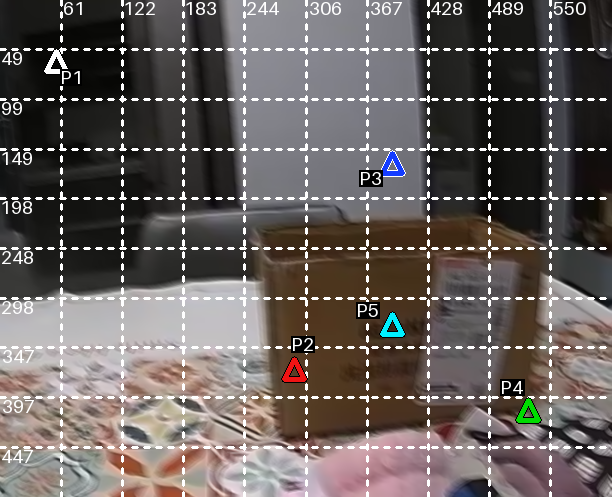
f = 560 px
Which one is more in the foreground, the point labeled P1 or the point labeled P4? point labeled P4
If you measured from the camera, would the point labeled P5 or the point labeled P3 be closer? point labeled P5
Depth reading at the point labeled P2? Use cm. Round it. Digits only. 43
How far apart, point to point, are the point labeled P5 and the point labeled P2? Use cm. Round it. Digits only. 8
